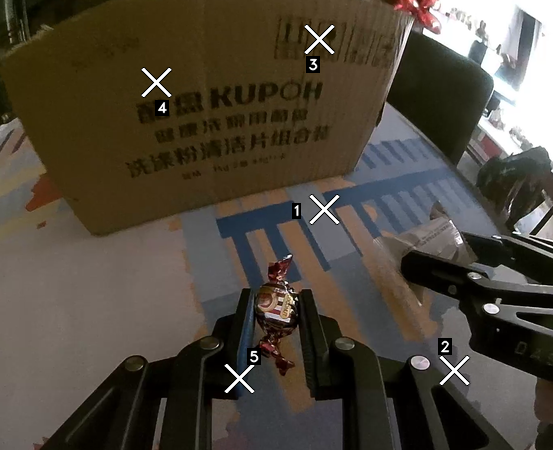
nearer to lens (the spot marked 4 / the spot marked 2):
The spot marked 4.
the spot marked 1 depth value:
19.6 centimeters.
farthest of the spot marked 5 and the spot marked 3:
The spot marked 3.
